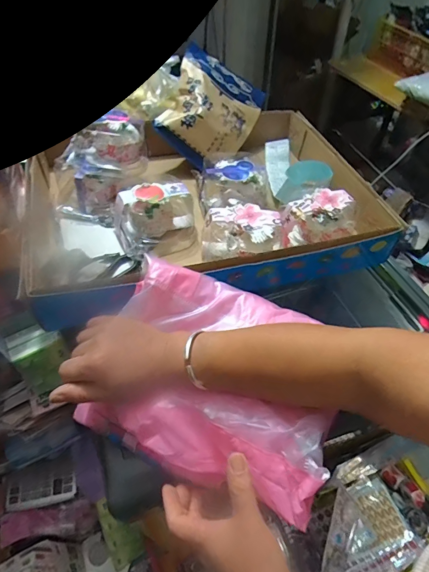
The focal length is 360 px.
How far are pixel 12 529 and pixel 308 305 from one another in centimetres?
76.4

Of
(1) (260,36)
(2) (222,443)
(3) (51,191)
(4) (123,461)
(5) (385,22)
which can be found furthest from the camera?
(5) (385,22)

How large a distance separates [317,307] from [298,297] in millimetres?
48

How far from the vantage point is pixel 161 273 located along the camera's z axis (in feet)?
1.338

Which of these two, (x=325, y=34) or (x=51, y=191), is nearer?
(x=51, y=191)

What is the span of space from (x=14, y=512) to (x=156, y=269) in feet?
2.098

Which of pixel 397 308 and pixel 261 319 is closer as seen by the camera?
pixel 261 319

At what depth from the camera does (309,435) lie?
31.6 centimetres

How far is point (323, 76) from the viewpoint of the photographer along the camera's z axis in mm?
1652

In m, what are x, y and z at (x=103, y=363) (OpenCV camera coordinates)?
(-0.108, 0.076, 0.353)

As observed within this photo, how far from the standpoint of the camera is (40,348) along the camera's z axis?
506 mm

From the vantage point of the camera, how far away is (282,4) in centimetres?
146.5

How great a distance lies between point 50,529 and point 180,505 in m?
0.534

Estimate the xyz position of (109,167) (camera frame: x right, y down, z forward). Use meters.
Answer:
(-0.175, -0.199, 0.610)

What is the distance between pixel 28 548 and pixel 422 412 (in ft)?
2.737

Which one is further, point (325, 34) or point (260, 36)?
point (325, 34)

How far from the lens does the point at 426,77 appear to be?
106.1 centimetres

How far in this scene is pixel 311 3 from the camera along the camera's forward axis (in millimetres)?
1416

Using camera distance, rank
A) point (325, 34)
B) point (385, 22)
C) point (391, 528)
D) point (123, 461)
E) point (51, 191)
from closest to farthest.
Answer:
point (123, 461), point (51, 191), point (391, 528), point (385, 22), point (325, 34)

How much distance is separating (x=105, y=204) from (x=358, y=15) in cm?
150.4

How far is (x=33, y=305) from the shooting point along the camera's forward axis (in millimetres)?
445

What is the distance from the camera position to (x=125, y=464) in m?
0.398

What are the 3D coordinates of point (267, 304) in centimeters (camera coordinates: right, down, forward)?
(6.2, 2.2, 42.9)
